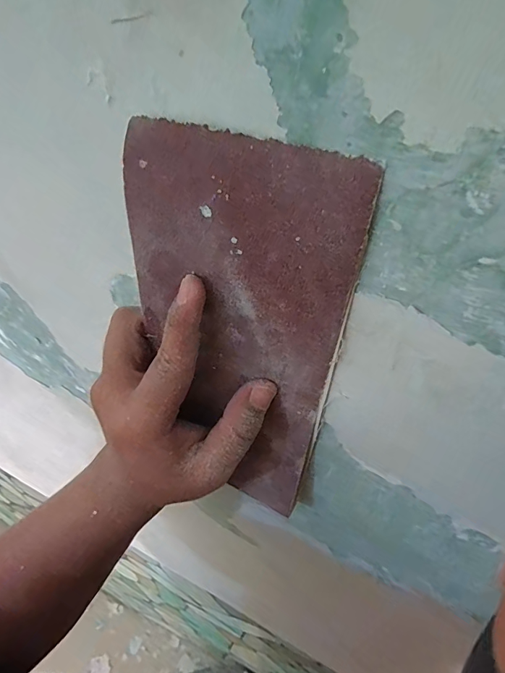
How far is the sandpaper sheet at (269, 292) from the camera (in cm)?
21.9
